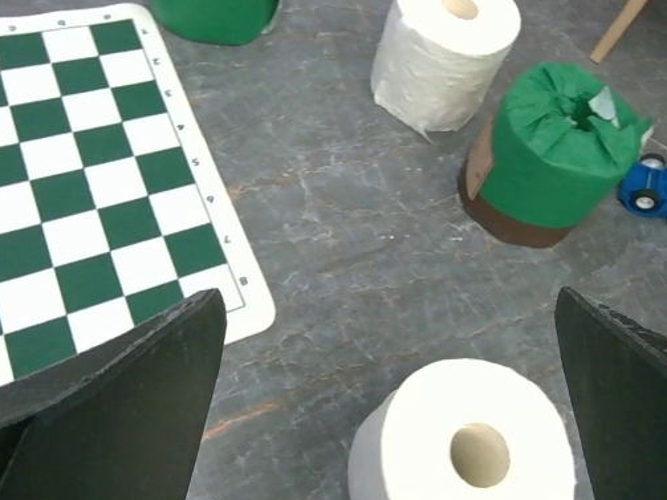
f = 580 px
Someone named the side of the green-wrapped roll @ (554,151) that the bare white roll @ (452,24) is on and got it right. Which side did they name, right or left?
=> left
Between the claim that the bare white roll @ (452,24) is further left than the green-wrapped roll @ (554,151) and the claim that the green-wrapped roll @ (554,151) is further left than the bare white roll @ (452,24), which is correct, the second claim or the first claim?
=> the first claim
